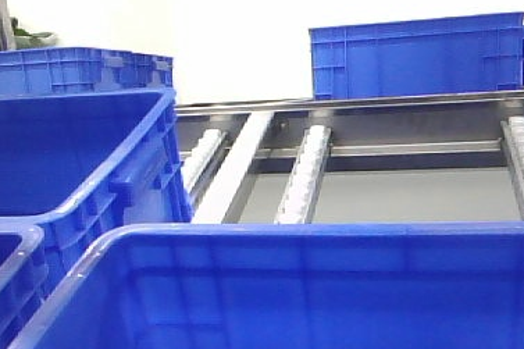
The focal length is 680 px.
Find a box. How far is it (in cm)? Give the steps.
Location: (452, 54)
Edge pixels: (314, 64), (522, 50)
Apparent size = sqrt((522 - 314)^2 + (64 - 50)^2) = 208 px
Physical size: about 42.4 cm
Distance from the camera = focal length * physical size / apparent size = 680 * 42.4 / 208 = 138.6 cm
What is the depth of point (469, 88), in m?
1.447
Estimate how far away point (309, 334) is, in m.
0.499
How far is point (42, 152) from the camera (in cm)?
85.2
